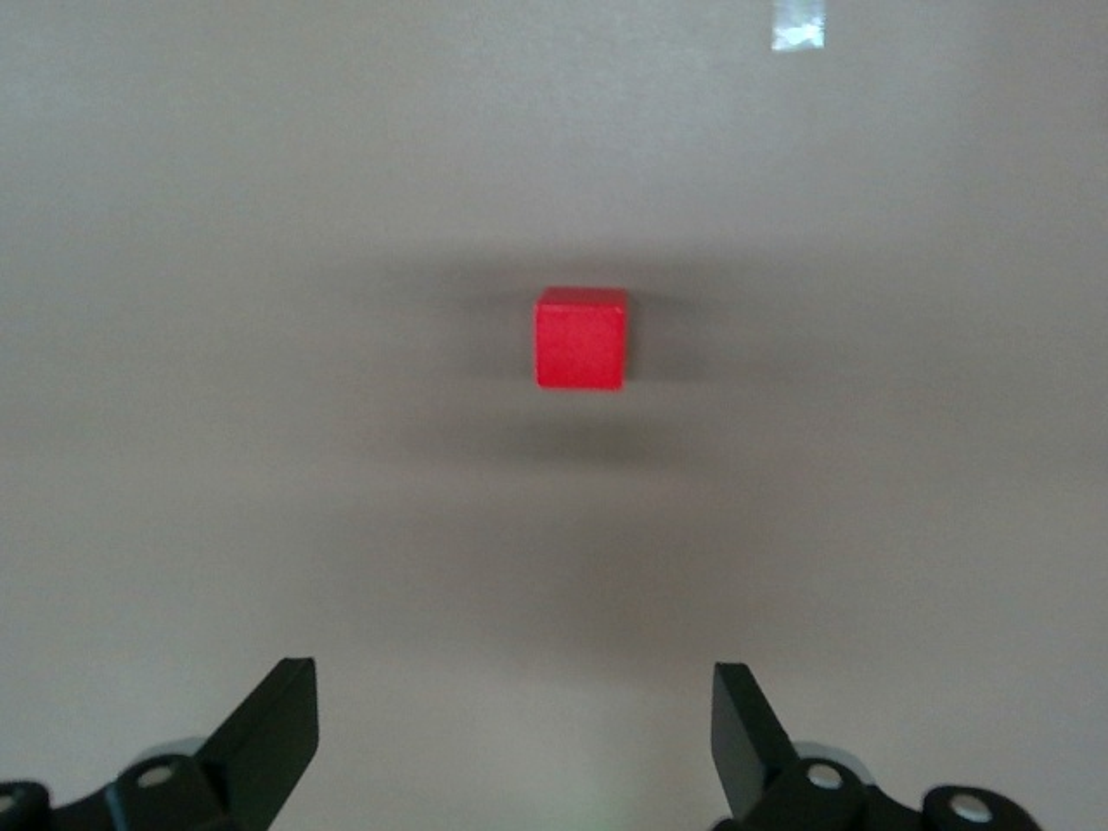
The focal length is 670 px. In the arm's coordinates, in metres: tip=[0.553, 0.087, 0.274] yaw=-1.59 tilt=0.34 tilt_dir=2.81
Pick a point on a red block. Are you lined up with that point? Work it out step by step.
Red block: at (579, 321)
Going straight down, the gripper lands at: (584, 370)
Error right in the image ≈ -0.003 m
Error up in the image ≈ 0.028 m
Image right, in the arm's axes = (cos(yaw), sin(yaw)) = (cos(-1.59), sin(-1.59)) = (-0.019, -1.000)
Image up, in the arm's axes = (-sin(yaw), cos(yaw)) = (1.000, -0.019)
Move = error right × image right + error up × image up = -0.003 × (-0.019, -1.000) + 0.028 × (1.000, -0.019) = (0.028, 0.002) m
Target = tip + move = (0.553, 0.087) + (0.028, 0.002) = (0.581, 0.089) m
Distance to move = √(0.028² + 0.002²) = 0.028 m
Lined up (within 0.02 m)? 0.028 ≥ 0.02, so no
